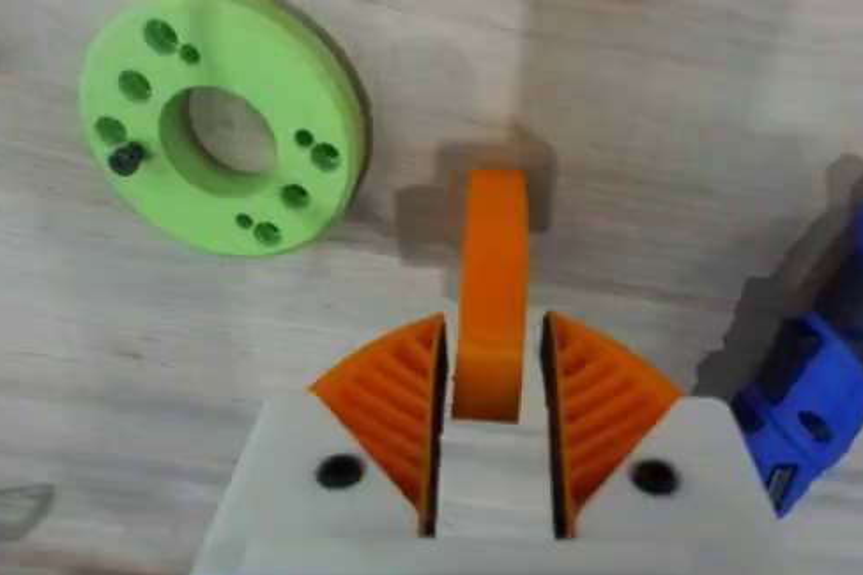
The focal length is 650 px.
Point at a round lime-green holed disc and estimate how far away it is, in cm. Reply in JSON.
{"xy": [175, 46], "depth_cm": 19.6}
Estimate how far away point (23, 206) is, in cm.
24.9
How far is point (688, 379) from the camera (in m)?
0.289
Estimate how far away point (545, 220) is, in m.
0.245
